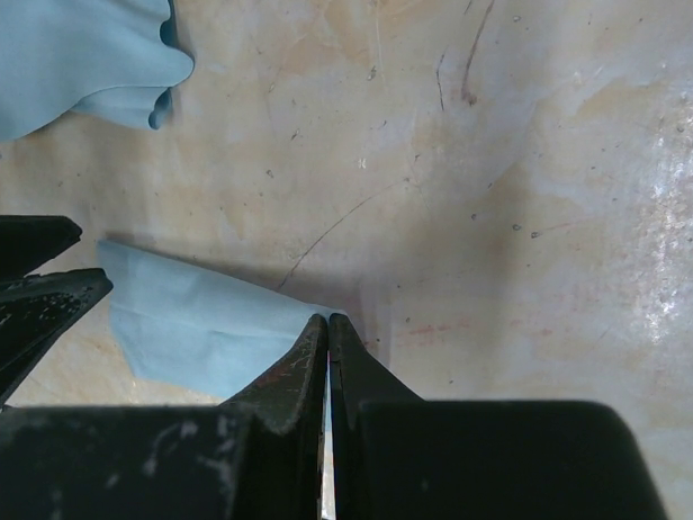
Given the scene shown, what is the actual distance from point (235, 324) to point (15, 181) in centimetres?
14.5

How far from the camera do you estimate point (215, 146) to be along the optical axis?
0.166m

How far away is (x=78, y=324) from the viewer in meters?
0.234

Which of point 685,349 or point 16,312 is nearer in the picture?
point 685,349

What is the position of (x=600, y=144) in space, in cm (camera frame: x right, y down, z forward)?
(6.8, -3.1, 11.7)

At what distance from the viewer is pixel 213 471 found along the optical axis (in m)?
0.031

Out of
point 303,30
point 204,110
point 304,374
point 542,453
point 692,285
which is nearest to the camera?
point 542,453

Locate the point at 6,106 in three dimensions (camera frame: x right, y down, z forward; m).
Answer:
(-0.148, -0.067, 0.188)

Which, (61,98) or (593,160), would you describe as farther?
(61,98)

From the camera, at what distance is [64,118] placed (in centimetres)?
19.4

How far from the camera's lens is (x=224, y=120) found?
0.529ft

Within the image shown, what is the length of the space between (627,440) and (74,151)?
227 mm

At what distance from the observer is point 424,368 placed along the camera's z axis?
0.517ft

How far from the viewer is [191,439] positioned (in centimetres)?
3.2

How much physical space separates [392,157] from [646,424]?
4.44 inches

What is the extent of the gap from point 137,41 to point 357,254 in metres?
0.112

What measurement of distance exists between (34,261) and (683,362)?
238 mm

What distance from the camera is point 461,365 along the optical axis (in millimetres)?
151

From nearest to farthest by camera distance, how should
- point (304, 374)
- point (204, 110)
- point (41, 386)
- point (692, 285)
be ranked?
point (304, 374) → point (692, 285) → point (204, 110) → point (41, 386)

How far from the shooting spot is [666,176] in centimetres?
11.3

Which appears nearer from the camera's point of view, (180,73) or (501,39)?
(501,39)

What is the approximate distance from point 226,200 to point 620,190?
13.1 cm

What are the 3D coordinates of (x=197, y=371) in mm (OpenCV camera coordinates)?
(-70, 52, 205)
